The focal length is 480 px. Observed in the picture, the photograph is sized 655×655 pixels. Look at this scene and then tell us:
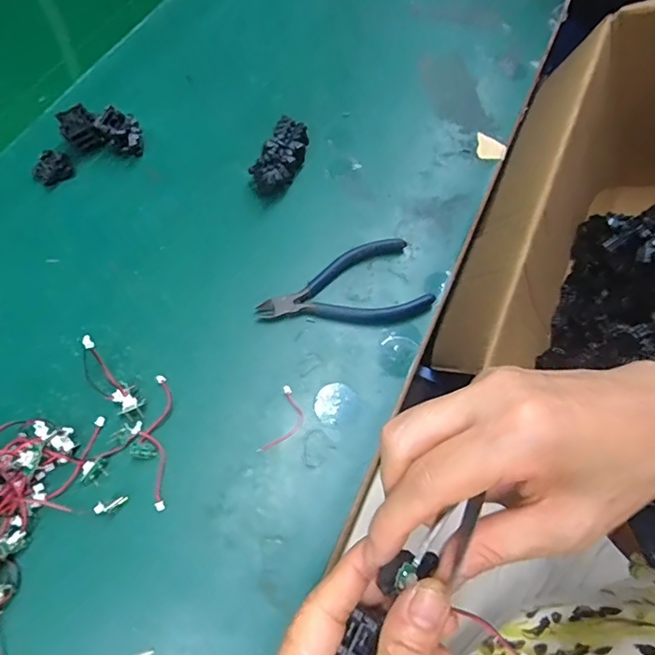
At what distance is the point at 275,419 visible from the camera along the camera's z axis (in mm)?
299

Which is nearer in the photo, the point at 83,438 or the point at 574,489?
the point at 574,489

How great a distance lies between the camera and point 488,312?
641mm

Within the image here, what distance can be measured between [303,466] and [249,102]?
0.324 meters

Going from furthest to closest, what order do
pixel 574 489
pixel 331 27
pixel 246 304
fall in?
1. pixel 331 27
2. pixel 246 304
3. pixel 574 489

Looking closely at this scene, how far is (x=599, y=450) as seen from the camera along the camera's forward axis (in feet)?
0.597

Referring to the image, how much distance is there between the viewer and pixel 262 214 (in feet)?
1.214

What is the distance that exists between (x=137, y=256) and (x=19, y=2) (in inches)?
42.15

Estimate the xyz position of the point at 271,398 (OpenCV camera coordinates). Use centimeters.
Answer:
(-3.5, 4.5, 30.5)

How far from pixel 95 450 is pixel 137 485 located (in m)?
0.033

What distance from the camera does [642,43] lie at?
0.774 m

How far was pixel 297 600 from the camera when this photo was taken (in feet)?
0.857

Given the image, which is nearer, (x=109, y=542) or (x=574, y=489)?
(x=574, y=489)

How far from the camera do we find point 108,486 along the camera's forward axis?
0.893 ft

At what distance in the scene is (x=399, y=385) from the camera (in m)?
0.318

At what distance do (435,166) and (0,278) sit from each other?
0.337 metres

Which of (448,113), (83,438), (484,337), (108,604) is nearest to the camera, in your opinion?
(108,604)

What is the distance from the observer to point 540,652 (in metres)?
0.324

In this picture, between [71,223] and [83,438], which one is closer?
[83,438]

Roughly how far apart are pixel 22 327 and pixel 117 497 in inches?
5.30

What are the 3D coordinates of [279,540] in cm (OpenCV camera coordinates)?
(-2.7, 12.0, 27.2)

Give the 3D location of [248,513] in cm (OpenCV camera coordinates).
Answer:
(-4.5, 10.6, 27.6)

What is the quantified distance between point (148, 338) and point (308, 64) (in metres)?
0.329
